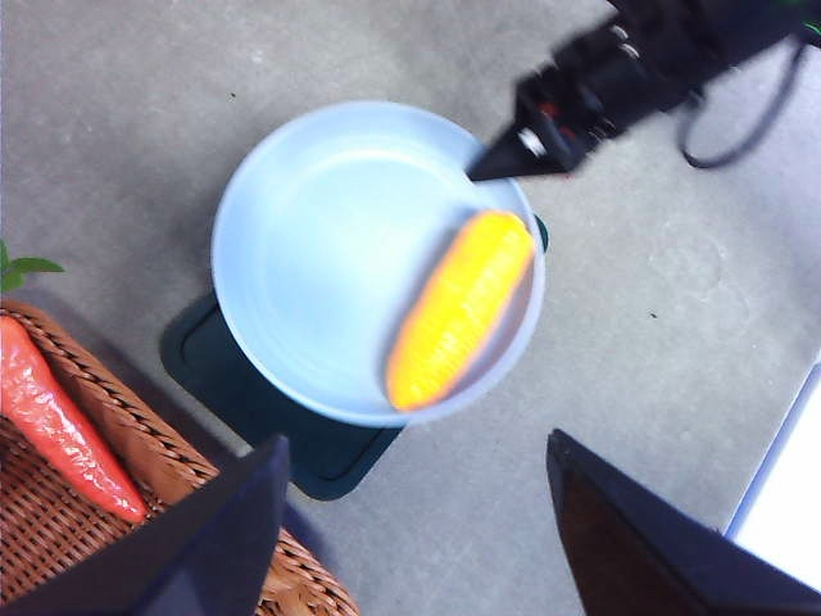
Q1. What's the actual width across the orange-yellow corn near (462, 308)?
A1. 5.5 centimetres.

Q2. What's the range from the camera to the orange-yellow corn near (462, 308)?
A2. 37.0 centimetres.

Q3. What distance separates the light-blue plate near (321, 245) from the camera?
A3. 40.0 centimetres.

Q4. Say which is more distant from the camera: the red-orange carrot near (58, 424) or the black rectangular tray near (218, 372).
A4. The black rectangular tray.

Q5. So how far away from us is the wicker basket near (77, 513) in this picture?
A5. 35.6 centimetres.

